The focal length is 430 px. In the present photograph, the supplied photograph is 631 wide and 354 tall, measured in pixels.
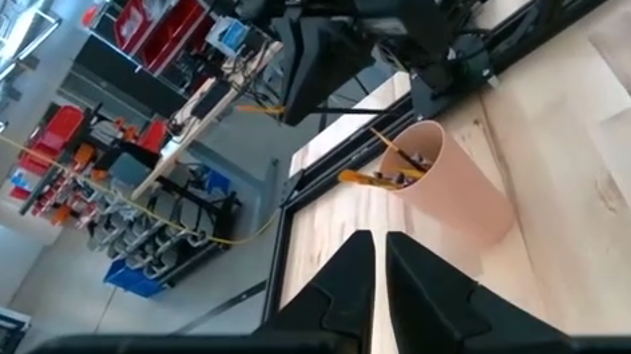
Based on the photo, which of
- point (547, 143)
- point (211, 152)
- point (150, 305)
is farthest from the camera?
point (150, 305)

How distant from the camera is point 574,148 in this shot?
40.8 centimetres

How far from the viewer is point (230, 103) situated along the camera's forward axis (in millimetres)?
2253

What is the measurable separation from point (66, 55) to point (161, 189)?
3.12 metres

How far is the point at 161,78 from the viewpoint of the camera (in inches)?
212.24

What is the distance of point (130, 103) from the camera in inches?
211.94

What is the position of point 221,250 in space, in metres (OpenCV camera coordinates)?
(-0.717, 0.563, 3.356)

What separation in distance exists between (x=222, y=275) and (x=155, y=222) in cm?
59.4

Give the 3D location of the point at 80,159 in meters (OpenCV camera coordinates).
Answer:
(-1.462, -0.108, 2.775)

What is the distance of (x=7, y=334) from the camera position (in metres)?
5.04

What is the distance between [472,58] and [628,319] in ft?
1.23

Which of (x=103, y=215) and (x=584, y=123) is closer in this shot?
(x=584, y=123)

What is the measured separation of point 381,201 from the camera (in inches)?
24.01

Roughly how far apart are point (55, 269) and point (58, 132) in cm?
302.3

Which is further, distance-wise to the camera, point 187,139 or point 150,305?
point 150,305

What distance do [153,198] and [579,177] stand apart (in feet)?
9.81

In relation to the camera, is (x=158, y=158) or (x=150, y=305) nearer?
(x=158, y=158)

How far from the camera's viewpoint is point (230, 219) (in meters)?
3.40

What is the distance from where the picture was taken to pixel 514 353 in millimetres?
43

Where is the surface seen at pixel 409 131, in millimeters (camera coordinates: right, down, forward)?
(90, -43, 407)

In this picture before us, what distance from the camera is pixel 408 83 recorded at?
2.349 ft

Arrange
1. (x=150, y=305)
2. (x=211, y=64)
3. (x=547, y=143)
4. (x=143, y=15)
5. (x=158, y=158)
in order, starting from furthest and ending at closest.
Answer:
1. (x=143, y=15)
2. (x=150, y=305)
3. (x=158, y=158)
4. (x=211, y=64)
5. (x=547, y=143)

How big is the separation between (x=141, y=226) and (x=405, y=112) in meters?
2.89
